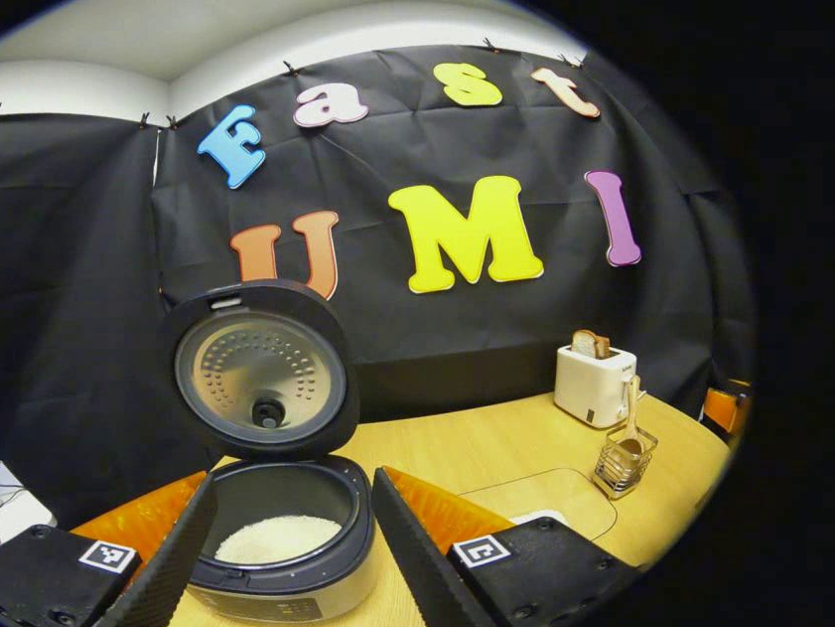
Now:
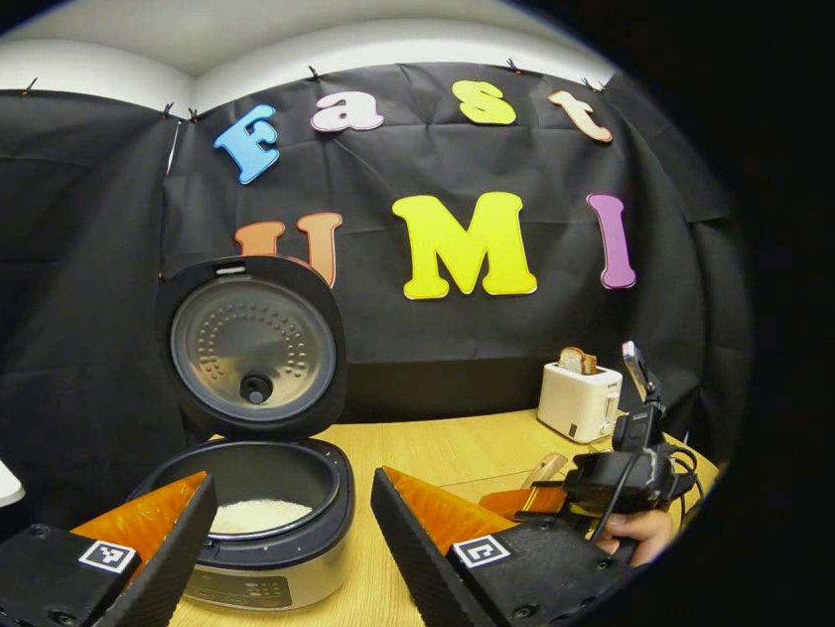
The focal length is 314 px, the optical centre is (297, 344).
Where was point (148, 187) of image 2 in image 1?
[136, 201]
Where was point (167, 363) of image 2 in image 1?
[175, 394]
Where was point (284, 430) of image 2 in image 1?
[301, 450]
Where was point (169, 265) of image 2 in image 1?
[168, 279]
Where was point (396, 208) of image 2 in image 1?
[392, 201]
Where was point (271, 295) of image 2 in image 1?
[271, 323]
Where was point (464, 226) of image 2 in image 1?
[463, 213]
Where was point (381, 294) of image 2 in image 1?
[386, 291]
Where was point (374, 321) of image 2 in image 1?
[382, 319]
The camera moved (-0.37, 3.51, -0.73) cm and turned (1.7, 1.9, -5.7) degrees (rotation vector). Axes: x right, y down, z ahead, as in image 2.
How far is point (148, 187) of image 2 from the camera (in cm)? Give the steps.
Same point in image 1: (136, 201)
Lens distortion: too large to triangulate
Depth by eye: about 87.2 cm
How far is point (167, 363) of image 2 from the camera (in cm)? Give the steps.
Same point in image 1: (175, 394)
Lens distortion: too large to triangulate
Depth by eye: about 36.8 cm
